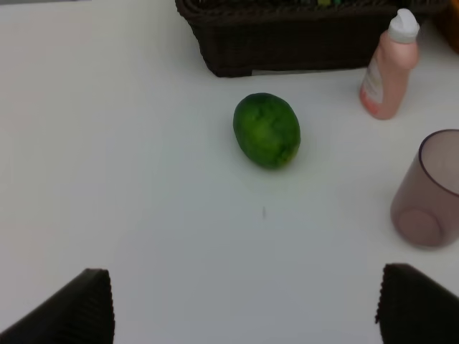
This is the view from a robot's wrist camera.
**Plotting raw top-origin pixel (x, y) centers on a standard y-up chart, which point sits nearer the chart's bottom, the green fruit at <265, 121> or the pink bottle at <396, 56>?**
the pink bottle

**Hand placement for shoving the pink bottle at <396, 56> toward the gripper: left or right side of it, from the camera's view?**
right

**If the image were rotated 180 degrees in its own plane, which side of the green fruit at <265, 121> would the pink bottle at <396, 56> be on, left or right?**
left

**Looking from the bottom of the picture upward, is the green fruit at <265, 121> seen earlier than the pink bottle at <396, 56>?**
yes

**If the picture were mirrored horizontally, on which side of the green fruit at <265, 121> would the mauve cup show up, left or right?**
left

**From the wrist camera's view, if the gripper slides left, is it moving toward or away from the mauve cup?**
away from

